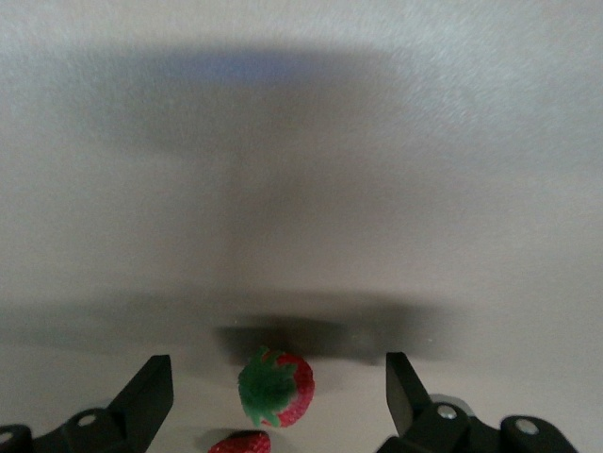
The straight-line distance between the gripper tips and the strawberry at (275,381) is 2 centimeters.
